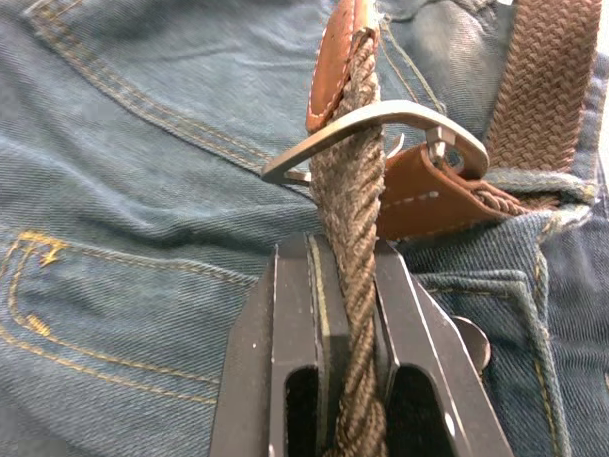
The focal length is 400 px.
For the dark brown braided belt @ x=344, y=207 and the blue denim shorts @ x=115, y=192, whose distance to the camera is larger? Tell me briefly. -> the blue denim shorts
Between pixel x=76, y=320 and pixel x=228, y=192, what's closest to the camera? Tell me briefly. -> Pixel x=76, y=320.
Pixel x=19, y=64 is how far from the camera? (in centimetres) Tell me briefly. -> Around 19 cm.
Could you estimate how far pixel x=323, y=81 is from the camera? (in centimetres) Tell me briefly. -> Approximately 9 cm.
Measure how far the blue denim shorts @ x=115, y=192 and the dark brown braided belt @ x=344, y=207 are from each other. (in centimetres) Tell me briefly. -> It comes to 12 cm.
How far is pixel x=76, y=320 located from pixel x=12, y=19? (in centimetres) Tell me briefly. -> Just about 16 cm.
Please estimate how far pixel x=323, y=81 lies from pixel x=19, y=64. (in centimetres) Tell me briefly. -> It comes to 18 cm.
